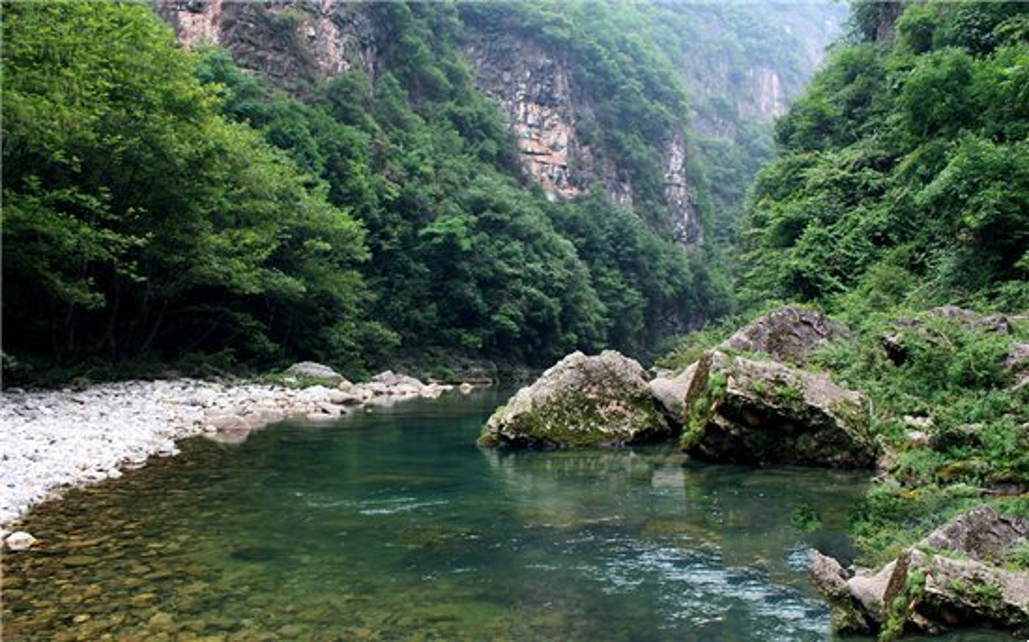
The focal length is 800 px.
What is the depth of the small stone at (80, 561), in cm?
637.5
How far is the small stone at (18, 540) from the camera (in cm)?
666.8
